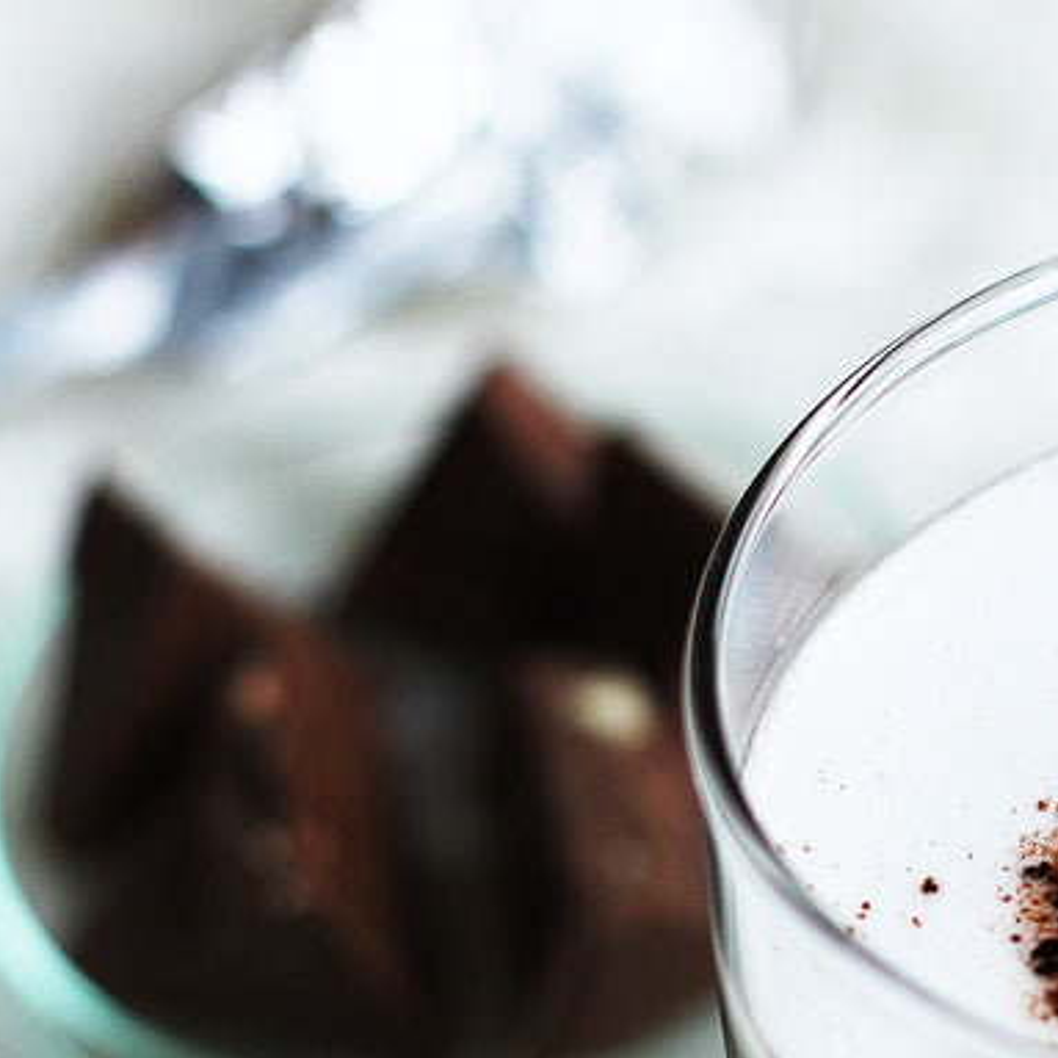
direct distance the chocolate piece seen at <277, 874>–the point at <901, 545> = 112 mm
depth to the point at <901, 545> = 285 mm
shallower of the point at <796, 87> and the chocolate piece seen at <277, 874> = the chocolate piece seen at <277, 874>
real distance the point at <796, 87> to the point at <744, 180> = 14 mm
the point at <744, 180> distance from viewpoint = 489 mm
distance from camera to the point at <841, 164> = 487 mm
